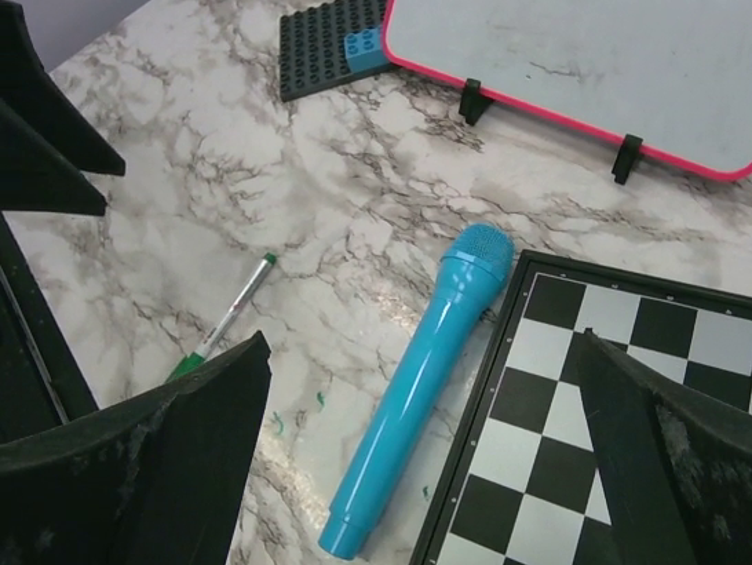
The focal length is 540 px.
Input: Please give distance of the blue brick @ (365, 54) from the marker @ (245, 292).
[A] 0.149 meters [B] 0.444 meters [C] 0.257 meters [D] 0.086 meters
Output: C
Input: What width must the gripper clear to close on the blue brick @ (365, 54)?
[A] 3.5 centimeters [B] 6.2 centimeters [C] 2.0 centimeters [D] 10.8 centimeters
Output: A
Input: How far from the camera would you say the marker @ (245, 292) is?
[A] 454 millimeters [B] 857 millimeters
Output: A
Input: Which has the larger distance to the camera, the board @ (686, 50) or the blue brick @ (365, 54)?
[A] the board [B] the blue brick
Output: B
